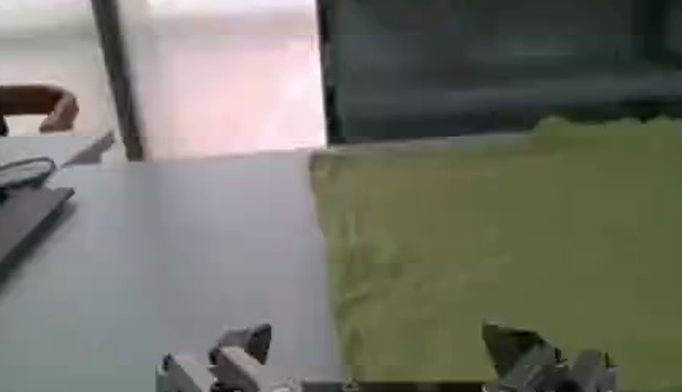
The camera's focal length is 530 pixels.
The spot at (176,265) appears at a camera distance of 0.403 meters.
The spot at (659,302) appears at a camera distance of 0.313 meters.
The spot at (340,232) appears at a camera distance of 0.433 meters.
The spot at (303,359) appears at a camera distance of 0.290 meters.
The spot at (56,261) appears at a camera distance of 0.427 meters.
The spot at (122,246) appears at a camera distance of 0.440 meters.
